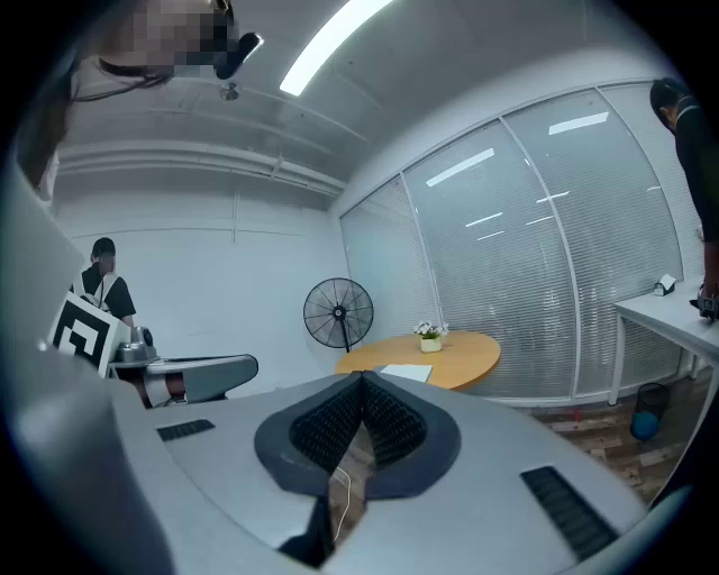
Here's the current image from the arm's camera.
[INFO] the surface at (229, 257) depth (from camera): 156.3 cm
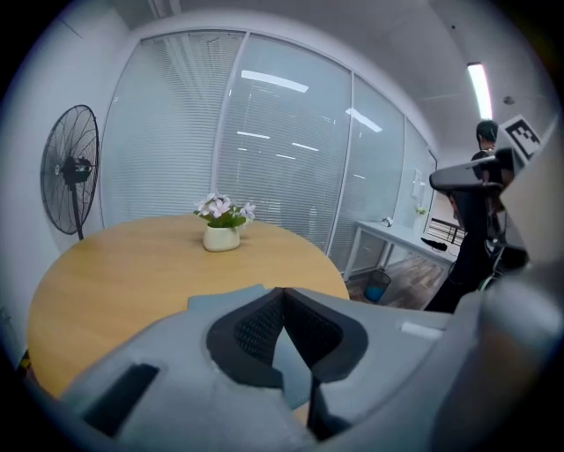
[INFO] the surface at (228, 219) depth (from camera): 40.6 cm
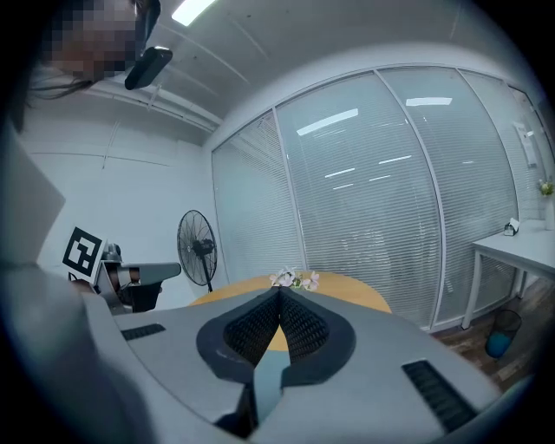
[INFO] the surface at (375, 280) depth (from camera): 80.6 cm
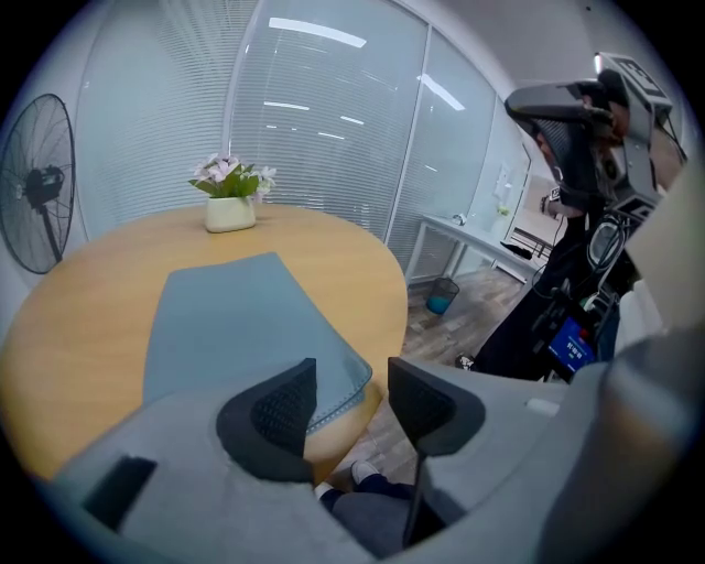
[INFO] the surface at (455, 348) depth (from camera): 109.0 cm
